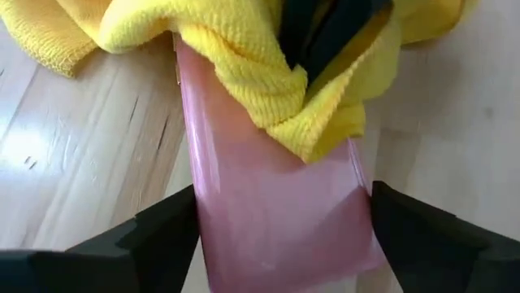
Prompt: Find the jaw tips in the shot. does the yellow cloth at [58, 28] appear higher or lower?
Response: The yellow cloth at [58, 28] is higher in the shot.

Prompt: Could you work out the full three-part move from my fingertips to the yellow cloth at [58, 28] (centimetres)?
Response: You'd move 11.7 centimetres to the left, 6.8 centimetres up and 5.3 centimetres forward.

